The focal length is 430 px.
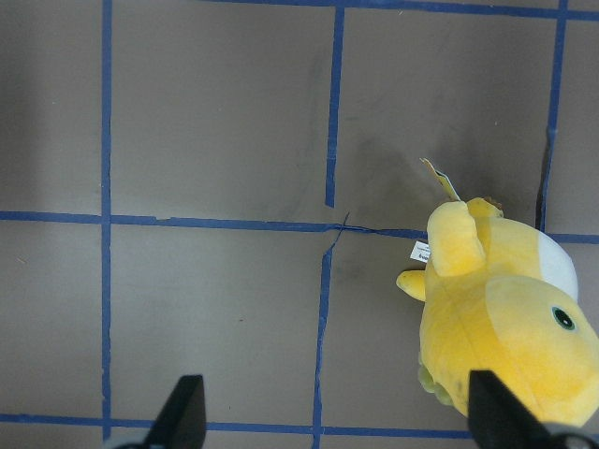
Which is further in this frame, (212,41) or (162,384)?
(162,384)

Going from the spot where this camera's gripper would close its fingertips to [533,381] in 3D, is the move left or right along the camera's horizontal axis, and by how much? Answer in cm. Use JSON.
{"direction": "right", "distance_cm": 12.9}

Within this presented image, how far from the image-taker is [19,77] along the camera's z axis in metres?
0.45

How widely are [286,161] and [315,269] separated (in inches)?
4.79

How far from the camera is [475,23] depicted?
0.45 meters

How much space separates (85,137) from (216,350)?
269 millimetres

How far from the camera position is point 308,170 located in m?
0.46

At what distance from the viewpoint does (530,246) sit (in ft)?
1.14

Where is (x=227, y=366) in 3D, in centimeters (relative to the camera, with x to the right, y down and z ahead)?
(-8.2, 15.7, 48.7)

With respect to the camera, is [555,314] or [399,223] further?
[399,223]

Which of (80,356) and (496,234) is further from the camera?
(80,356)

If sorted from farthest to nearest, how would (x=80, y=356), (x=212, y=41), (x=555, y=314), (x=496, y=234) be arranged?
(x=80, y=356), (x=212, y=41), (x=496, y=234), (x=555, y=314)

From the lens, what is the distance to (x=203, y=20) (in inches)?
17.56

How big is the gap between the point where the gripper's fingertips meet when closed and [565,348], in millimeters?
182

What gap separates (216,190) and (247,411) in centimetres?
25.2

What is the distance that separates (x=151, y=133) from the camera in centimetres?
45.8

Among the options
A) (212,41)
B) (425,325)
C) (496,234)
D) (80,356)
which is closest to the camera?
(425,325)

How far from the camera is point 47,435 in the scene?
495 mm

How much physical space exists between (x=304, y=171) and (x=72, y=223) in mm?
256

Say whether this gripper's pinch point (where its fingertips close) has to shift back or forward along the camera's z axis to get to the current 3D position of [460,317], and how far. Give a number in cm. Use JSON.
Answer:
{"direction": "forward", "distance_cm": 13.8}

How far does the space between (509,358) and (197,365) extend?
1.104ft

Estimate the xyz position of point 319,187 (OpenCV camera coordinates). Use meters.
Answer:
(0.020, -0.041, 0.466)

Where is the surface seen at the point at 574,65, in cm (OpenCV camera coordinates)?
(28.7, -16.8, 45.4)

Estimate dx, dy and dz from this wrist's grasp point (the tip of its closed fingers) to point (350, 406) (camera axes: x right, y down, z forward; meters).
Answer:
(0.044, 0.147, 0.333)

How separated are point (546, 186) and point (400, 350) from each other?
239mm

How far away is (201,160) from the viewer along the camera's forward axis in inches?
18.18

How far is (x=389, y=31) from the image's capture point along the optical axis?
449 millimetres
